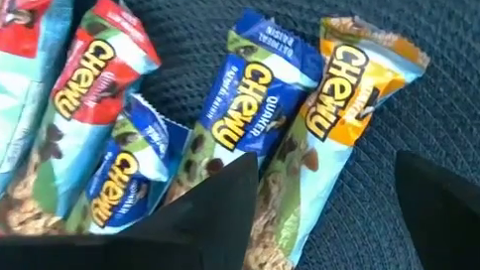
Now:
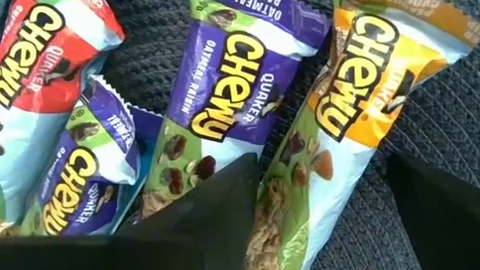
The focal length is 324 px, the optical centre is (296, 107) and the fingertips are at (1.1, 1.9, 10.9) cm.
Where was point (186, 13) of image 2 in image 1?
[208, 44]
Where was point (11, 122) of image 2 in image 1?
[70, 131]
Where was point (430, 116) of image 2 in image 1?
[405, 124]
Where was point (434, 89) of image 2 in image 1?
[407, 102]
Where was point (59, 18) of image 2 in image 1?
[110, 50]
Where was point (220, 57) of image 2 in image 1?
[239, 80]
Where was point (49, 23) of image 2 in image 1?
[103, 53]
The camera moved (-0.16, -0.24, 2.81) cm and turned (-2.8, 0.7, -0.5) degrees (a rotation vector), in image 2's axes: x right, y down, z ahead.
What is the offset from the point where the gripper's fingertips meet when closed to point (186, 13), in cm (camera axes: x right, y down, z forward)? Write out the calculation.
Match in image 1: (208, 44)
Lens distortion: small
Without the rotation = (208, 44) rotated by (2.8, -0.7, 0.5) degrees = (203, 26)
Disparity in x = 203 - 186 = 17 px
Pixels from centre = 203 - 296 = -93 px
Depth = (focal length · move right - pixels from centre · move ahead) / disparity = (324 · (-0.16) - (-93) · 2.81) / 17 = (-51.84 - (-261.33)) / 17 = 209.49 / 17 = 12.3 cm
Right of the camera = (x - centre x) · depth / focal length = (186 - 296) · 12.3 / 324 = -4.2 cm
Down from the camera = (y - centre y) · depth / focal length = (13 - 107) · 12.3 / 324 = -3.6 cm
From the fingertips = (right, down, depth) - fingertips = (-4.2, -3.6, 12.3) - (1.1, 1.9, 10.9) = (-5.3, -5.5, 1.4) cm
Would closing now pinch that exact spot? no
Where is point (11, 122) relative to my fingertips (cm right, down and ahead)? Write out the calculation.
Match in image 1: (70, 131)
Lens distortion: small
Without the rotation = (70, 131) rotated by (2.8, -0.7, 0.5) degrees = (64, 113)
Disparity in x = 64 - 11 = 53 px
Pixels from centre = 64 - 296 = -232 px
Depth = (focal length · move right - pixels from centre · move ahead) / disparity = (324 · (-0.16) - (-232) · 2.81) / 53 = (-51.84 - (-651.92)) / 53 = 600.08 / 53 = 11.3 cm
Right of the camera ≈ -10.1 cm
Down from the camera ≈ 0.5 cm
From the fingertips = (right, down, depth) - fingertips = (-10.1, 0.5, 11.3) - (1.1, 1.9, 10.9) = (-11.2, -1.4, 0.4) cm
Would closing now pinch that exact spot? no
